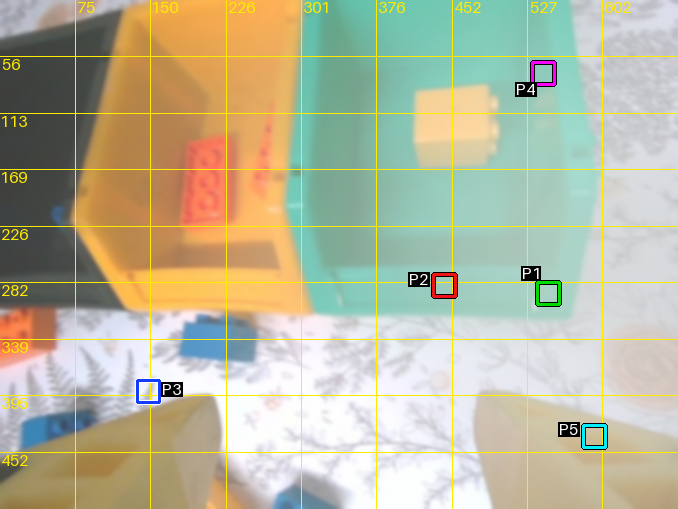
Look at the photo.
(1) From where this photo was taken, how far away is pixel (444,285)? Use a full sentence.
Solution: The range from the camera to pixel (444,285) is 18.8 cm.
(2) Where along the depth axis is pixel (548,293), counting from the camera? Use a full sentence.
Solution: Pixel (548,293) sits 17.5 cm from the camera.
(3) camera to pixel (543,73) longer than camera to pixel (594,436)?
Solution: yes
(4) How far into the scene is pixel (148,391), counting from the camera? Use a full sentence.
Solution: Pixel (148,391) lies at roughly 26.5 cm from the camera.
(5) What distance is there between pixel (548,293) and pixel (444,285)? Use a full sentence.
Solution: The Euclidean distance from pixel (548,293) to pixel (444,285) measures 4.3 cm.
